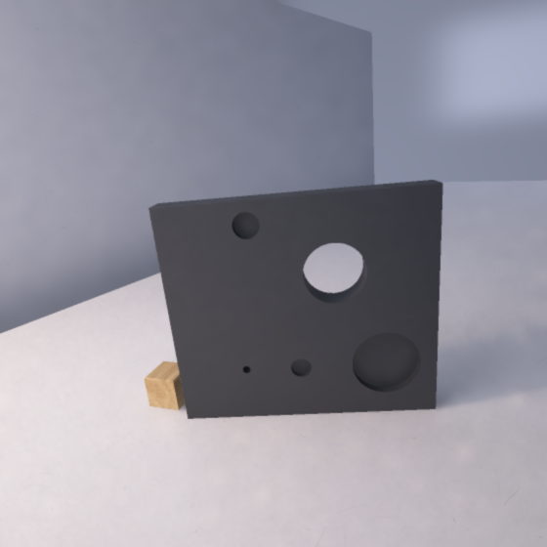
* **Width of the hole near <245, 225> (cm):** 2
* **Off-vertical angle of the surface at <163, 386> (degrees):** 1
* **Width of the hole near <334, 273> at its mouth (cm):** 4
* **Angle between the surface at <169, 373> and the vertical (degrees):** 90
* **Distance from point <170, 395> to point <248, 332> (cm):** 9
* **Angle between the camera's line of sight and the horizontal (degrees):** 18
